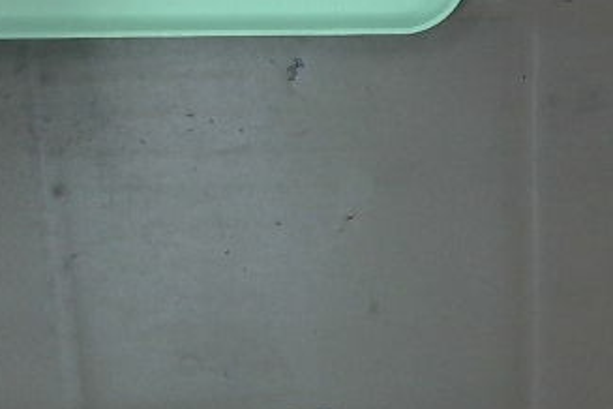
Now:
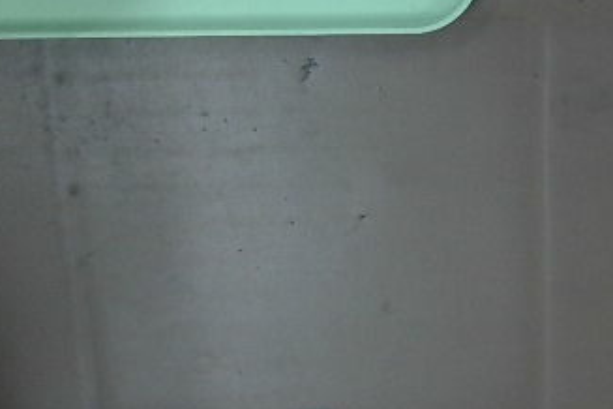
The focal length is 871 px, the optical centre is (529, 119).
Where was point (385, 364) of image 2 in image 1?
[372, 366]
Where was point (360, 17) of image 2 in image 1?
[348, 17]
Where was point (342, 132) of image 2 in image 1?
[329, 132]
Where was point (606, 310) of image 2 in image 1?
[594, 311]
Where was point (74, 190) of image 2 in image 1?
[58, 191]
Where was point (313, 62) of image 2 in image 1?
[300, 63]
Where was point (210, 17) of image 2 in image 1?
[197, 17]
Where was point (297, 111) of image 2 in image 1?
[284, 112]
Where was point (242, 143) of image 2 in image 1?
[229, 144]
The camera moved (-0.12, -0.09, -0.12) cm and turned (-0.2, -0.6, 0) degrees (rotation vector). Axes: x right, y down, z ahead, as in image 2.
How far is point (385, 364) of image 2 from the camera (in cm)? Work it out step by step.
In image 1: (372, 366)
Lens distortion: small
With the camera's turn undone = (372, 366) rotated by (0.2, 0.6, 0) degrees = (382, 362)
Parallax in x = 382 − 385 = -3 px, too small to triangulate
Estimated depth ≈ 47.0 cm
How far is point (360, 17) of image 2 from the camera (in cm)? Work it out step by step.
In image 1: (348, 17)
Lens distortion: small
With the camera's turn undone = (348, 17) rotated by (0.2, 0.6, 0) degrees = (357, 14)
Parallax in x = 357 − 360 = -3 px, too small to triangulate
Estimated depth ≈ 43.2 cm
